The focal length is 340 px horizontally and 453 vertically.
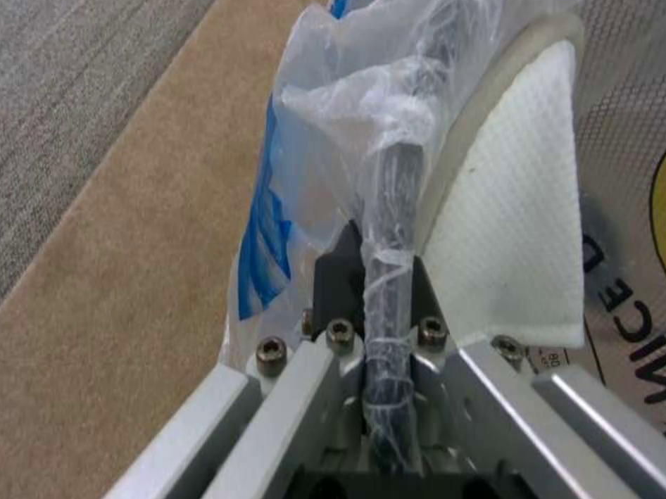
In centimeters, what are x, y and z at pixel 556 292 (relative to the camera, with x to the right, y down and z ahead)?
(10.9, 1.6, 16.7)

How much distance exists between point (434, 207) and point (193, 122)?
1.546 ft

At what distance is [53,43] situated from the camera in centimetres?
52.1

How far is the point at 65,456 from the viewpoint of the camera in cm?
33.3

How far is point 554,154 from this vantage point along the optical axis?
13.7cm

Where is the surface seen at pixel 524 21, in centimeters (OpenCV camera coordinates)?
(6.9, -6.2, 12.3)

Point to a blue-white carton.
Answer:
[264,249]

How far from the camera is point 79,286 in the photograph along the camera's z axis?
394mm

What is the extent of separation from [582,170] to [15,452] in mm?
500

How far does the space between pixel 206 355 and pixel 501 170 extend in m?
0.35

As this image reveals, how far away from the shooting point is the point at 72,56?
52.0cm

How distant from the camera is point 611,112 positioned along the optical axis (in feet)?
0.58

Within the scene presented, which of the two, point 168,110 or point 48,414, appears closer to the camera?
point 48,414

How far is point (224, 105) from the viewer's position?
1.782ft

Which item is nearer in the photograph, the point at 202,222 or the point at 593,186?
the point at 593,186

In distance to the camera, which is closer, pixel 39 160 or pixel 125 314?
pixel 125 314

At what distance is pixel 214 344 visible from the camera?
0.40 metres

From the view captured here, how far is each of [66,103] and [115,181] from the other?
13.3 centimetres
